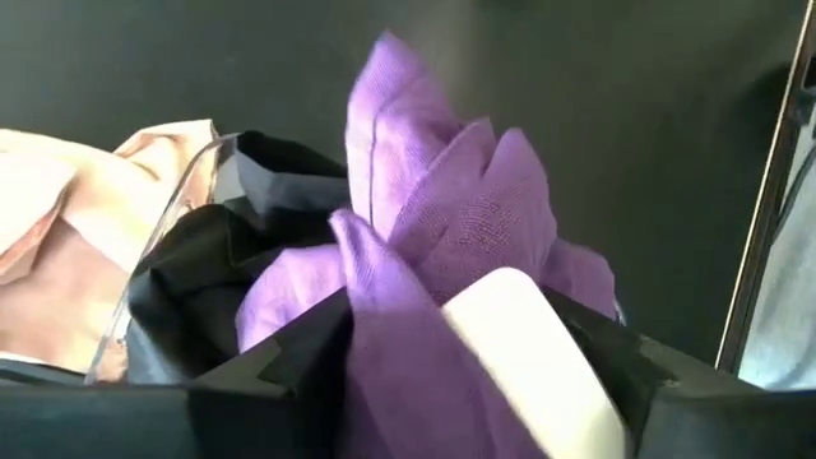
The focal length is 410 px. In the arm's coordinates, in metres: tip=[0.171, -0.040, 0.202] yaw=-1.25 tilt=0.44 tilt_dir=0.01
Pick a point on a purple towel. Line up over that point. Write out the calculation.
Purple towel: pixel (440, 211)
Where the gripper would land: (449, 305)
Gap right in the image ≈ -0.004 m
Gap up in the image ≈ 0.023 m
Image right, in the arm's axes = (cos(yaw), sin(yaw)) = (cos(-1.25), sin(-1.25)) = (0.315, -0.949)
Image up, in the arm's axes = (-sin(yaw), cos(yaw)) = (0.949, 0.315)
Move = gap right × image right + gap up × image up = -0.004 × (0.315, -0.949) + 0.023 × (0.949, 0.315) = (0.021, 0.011) m
Goal = tip + move = (0.171, -0.040) + (0.021, 0.011) = (0.192, -0.029) m
Distance to move = √(0.021² + 0.011²) = 0.024 m
Already lined up (within 0.02 m)? 0.024 ≥ 0.02, so no
